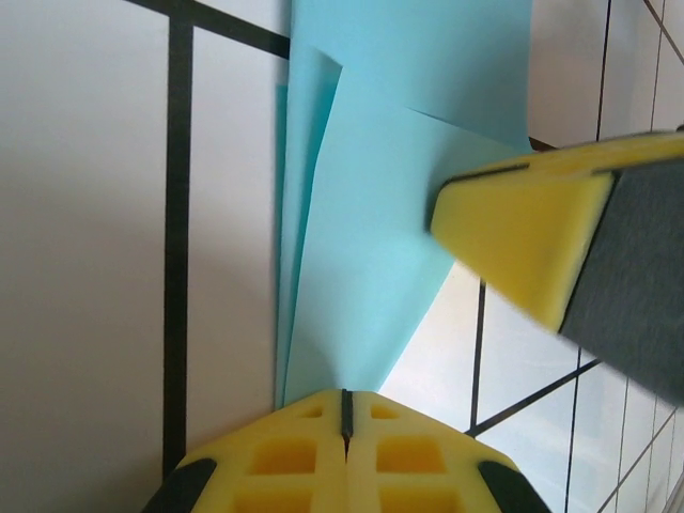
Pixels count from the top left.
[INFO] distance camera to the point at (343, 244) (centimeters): 9.4
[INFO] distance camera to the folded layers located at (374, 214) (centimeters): 10.0
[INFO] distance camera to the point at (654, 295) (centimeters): 8.4
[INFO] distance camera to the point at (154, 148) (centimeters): 6.6
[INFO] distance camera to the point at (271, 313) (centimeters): 8.3
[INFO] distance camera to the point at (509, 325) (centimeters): 15.2
